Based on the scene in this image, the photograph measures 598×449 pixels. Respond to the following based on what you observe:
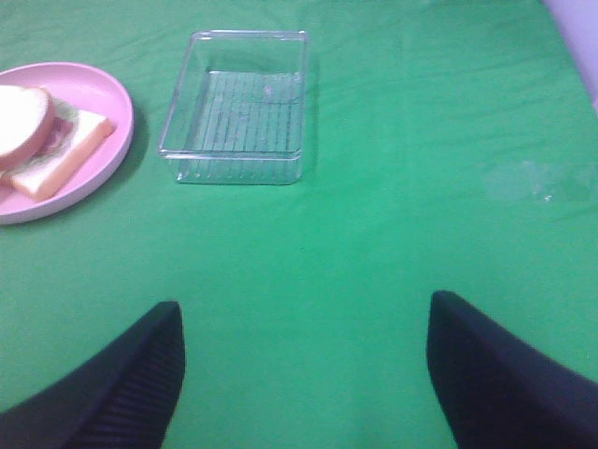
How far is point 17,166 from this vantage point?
43.5 centimetres

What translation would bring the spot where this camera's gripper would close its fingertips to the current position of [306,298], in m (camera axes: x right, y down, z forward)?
(0.006, 0.044, 0.263)

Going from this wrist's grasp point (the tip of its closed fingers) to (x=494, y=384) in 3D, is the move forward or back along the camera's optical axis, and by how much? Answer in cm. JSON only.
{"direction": "back", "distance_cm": 3.4}

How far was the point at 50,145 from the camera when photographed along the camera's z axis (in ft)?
1.457

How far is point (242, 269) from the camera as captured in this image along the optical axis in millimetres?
399

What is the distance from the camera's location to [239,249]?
0.412m

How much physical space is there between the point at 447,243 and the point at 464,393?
330 millimetres

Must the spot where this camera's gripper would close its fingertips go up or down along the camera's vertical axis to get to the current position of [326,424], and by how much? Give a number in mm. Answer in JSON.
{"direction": "down", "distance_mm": 119}

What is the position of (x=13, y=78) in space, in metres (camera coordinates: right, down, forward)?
(-0.314, -0.142, 0.518)

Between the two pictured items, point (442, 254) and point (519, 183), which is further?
point (519, 183)

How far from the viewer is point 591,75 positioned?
607mm

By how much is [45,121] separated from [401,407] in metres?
0.398

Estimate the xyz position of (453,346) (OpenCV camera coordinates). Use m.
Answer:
(0.034, 0.031, 0.103)

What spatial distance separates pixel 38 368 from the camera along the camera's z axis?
0.351 metres

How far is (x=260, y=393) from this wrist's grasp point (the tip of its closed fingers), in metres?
0.243

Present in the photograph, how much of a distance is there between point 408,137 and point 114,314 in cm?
32.9

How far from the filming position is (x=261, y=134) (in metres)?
0.498

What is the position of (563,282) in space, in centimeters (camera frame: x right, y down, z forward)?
(22.0, 6.3, 39.2)

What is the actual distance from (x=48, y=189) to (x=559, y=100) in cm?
54.2

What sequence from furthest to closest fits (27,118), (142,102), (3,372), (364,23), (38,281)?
1. (364,23)
2. (142,102)
3. (27,118)
4. (38,281)
5. (3,372)

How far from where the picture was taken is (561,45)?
1.938 ft

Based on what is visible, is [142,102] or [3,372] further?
[142,102]

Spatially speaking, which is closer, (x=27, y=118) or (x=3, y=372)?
(x=3, y=372)

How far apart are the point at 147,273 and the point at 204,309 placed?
0.062 metres

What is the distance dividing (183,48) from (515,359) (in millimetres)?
583

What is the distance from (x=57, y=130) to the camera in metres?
0.456

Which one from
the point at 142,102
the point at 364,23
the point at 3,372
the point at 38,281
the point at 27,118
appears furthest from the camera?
the point at 364,23
